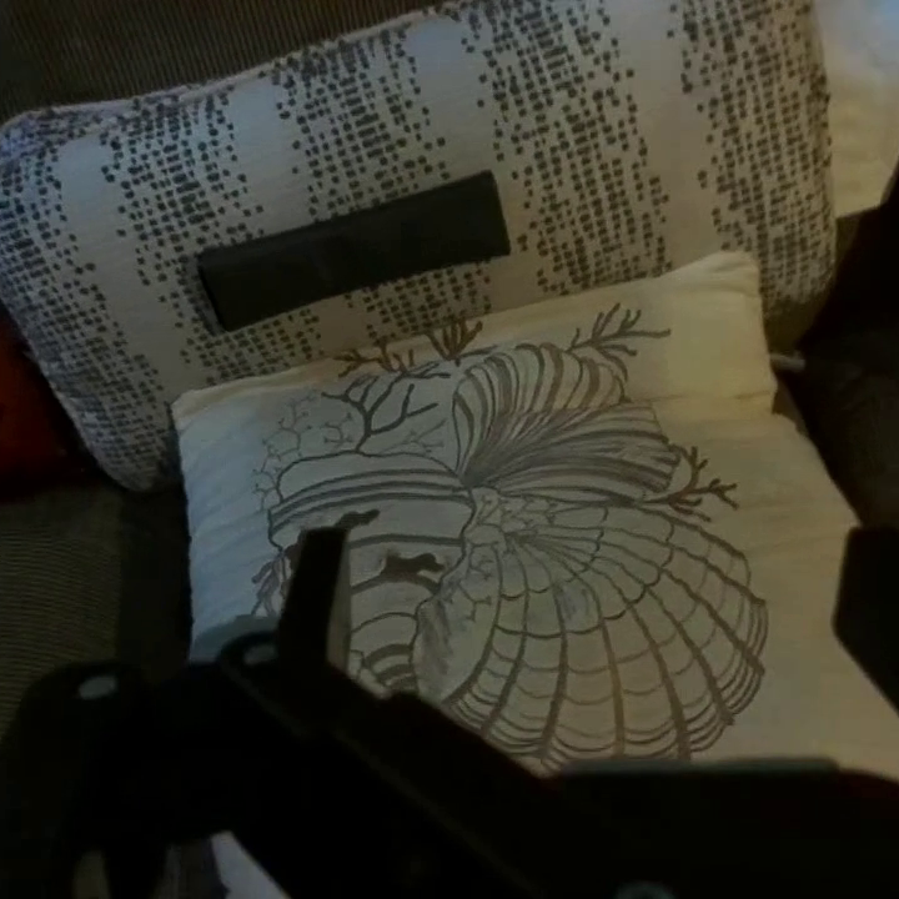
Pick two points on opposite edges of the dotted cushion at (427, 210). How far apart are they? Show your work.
Actual span ≈ 55.1 cm
Edges: (16, 322), (824, 104)
Span in the image = √((824 - 16)² + (322 - 104)²) = 837 px
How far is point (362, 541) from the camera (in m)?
0.534
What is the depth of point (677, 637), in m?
0.473
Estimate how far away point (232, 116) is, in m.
0.573
